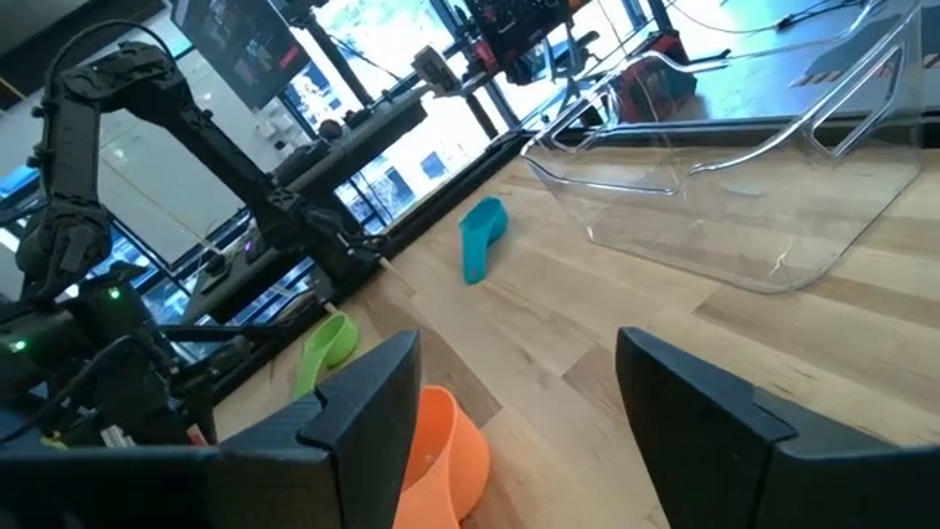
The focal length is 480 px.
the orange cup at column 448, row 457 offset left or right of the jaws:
2.8 cm to the left
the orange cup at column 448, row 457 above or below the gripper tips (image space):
below
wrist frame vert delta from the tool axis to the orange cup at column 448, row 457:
14.2 cm down
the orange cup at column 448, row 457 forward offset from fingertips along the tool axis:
12.0 cm
